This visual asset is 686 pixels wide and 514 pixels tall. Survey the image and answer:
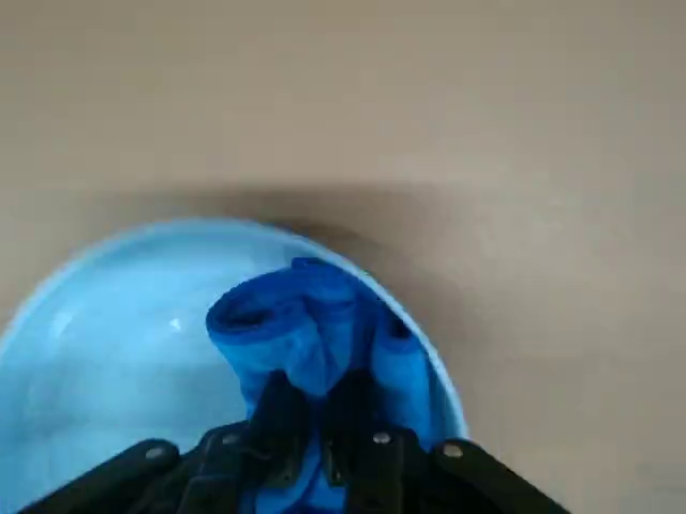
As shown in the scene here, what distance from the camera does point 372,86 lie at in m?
0.169

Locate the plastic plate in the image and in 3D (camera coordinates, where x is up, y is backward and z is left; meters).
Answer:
[108,365], at (-0.046, -0.179, 0.104)

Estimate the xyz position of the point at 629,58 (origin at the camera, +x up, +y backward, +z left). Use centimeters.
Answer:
(7.9, -16.0, -11.0)

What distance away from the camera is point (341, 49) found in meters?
0.168

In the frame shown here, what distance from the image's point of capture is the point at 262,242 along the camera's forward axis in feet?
0.524

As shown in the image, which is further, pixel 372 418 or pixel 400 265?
pixel 400 265

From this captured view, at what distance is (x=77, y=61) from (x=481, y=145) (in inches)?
6.92

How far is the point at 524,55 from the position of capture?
0.534 ft

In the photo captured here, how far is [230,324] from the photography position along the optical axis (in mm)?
139

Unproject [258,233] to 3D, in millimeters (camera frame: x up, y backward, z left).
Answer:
(10, -156, 33)

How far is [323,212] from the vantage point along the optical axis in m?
0.175

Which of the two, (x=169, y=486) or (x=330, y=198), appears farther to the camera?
(x=330, y=198)

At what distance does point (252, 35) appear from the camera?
171 millimetres

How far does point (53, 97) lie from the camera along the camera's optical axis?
0.180m

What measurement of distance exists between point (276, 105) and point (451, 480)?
14.9 centimetres

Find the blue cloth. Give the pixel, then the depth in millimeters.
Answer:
(304, 320), 133 millimeters

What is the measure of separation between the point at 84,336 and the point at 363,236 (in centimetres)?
12.6

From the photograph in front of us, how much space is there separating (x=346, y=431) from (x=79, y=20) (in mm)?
199

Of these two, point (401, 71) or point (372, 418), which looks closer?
point (372, 418)
